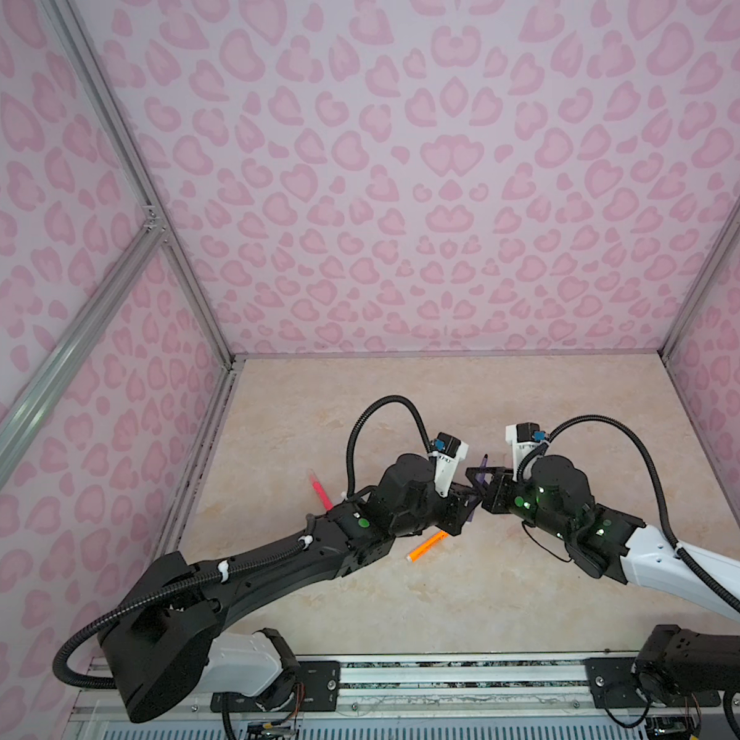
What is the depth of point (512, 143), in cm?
87.5
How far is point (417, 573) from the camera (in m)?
0.870
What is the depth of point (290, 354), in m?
1.261
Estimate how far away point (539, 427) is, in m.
0.733
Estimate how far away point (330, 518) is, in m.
0.590
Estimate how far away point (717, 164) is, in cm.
89.1
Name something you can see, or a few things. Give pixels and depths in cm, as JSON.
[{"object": "aluminium base rail", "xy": [369, 686], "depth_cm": 76.1}]
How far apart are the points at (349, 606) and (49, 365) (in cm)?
61.4
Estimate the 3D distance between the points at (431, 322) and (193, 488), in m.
0.677
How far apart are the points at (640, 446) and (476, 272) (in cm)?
57.4
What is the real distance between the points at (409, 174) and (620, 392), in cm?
71.9
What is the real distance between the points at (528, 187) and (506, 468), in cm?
58.3
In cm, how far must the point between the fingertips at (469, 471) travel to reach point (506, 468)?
9.2
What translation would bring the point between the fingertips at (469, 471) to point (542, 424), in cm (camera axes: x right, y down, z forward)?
10.8, -8.5, -6.8
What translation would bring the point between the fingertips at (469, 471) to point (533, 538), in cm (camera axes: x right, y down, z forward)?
8.7, 8.4, -10.1
